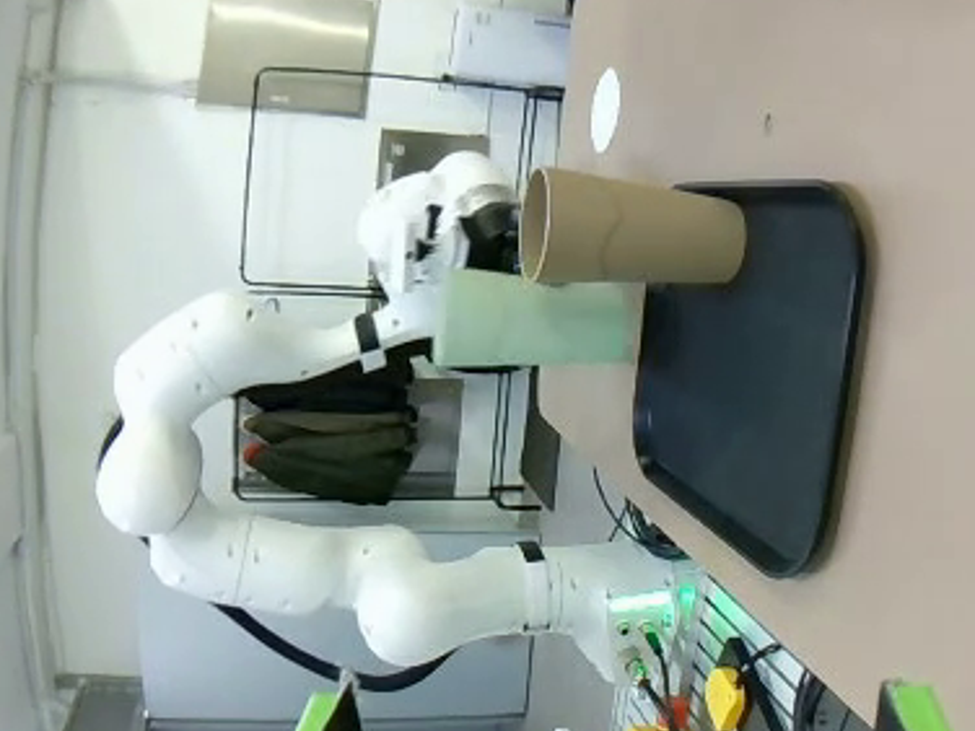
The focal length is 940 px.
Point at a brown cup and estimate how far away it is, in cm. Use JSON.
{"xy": [595, 229], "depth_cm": 63.9}
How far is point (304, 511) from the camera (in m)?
4.33
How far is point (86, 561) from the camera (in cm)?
426.4
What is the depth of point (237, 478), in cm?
435.5
